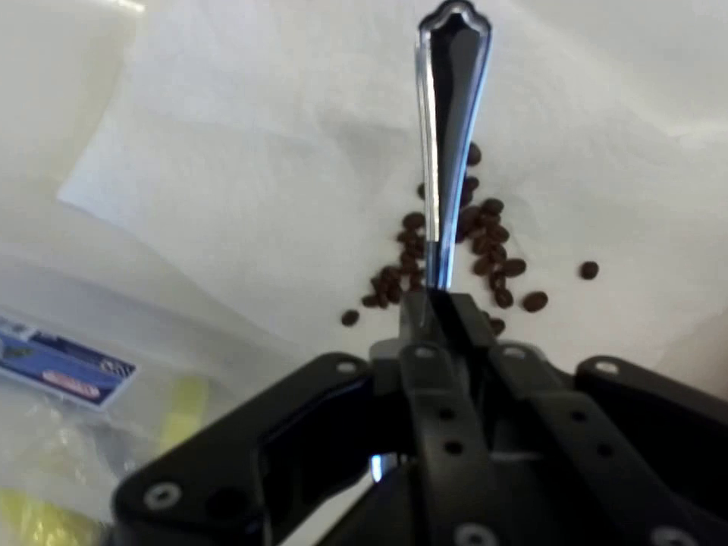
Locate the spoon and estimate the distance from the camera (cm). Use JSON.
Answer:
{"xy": [452, 113], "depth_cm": 14.7}

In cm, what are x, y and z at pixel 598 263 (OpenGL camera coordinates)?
(10.4, 0.4, -25.5)

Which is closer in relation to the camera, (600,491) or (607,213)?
(600,491)

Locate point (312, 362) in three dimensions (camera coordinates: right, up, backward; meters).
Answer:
(-0.011, -0.020, -0.123)

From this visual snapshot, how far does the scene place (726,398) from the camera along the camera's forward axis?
0.284 m

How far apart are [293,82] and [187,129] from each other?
0.167 feet

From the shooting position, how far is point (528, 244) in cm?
25.2

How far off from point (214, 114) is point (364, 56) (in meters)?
0.067

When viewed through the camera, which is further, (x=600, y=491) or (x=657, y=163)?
(x=657, y=163)

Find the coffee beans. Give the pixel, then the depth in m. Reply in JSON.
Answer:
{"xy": [497, 233], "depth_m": 0.249}

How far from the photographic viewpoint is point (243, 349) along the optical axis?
283mm

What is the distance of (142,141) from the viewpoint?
9.40 inches

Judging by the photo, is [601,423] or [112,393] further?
[112,393]

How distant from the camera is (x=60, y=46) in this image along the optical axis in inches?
8.88

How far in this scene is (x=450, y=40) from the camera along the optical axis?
5.44 inches

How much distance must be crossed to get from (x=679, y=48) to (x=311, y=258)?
0.552ft

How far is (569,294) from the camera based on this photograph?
0.860ft

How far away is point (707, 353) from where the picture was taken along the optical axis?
0.273 metres

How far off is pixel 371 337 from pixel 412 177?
82mm
